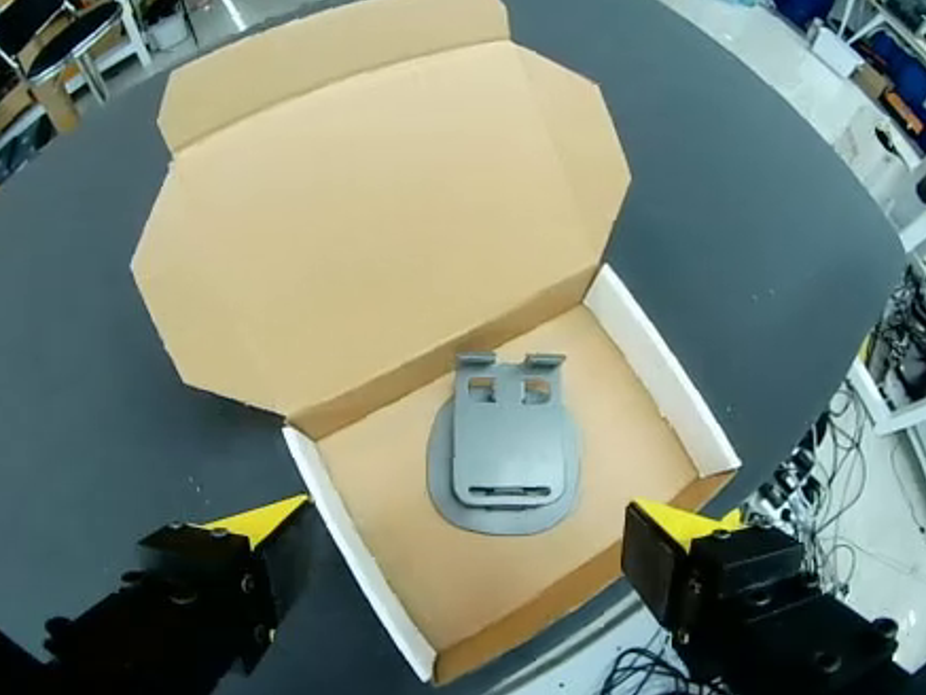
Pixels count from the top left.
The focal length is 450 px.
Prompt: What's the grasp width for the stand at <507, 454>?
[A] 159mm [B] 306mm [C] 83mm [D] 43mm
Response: C

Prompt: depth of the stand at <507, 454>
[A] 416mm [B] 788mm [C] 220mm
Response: C

